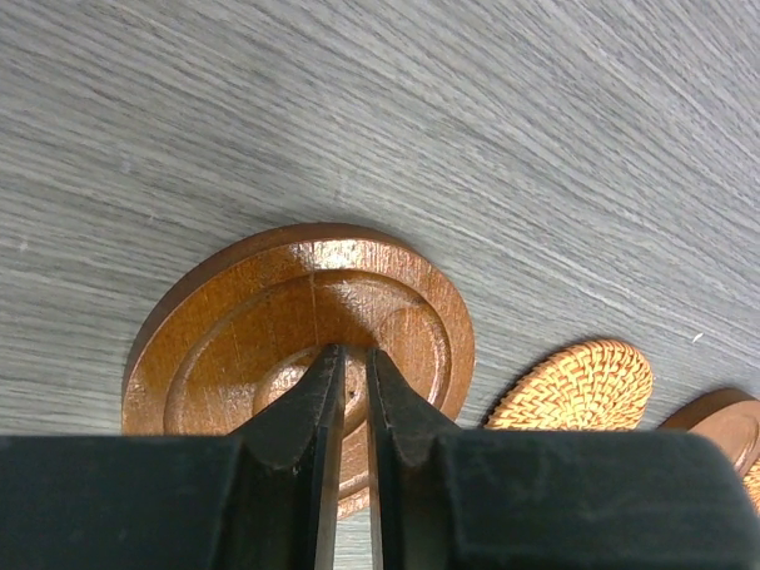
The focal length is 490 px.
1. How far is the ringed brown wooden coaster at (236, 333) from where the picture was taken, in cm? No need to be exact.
About 13 centimeters.
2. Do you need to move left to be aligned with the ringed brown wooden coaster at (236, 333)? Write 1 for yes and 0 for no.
1
